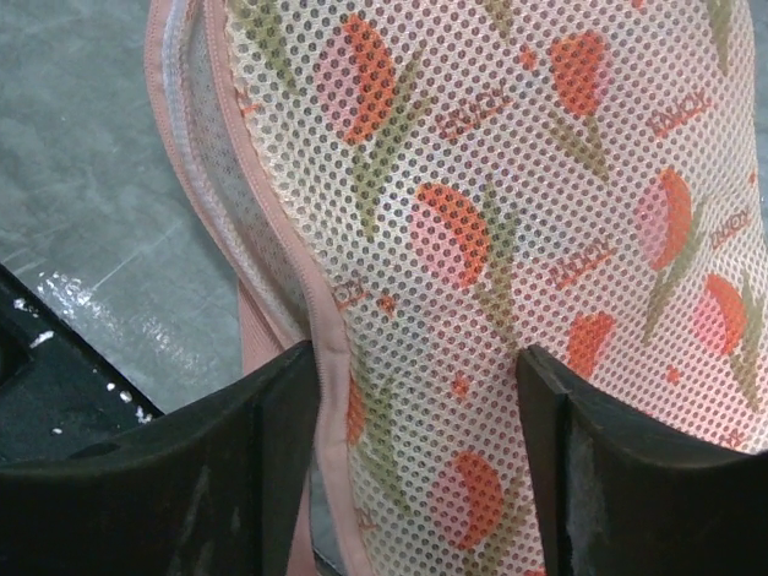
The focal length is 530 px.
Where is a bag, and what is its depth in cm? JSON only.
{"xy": [467, 164], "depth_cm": 14.7}
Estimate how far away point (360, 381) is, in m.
0.144
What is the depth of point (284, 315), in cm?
15.7
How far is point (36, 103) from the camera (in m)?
0.165
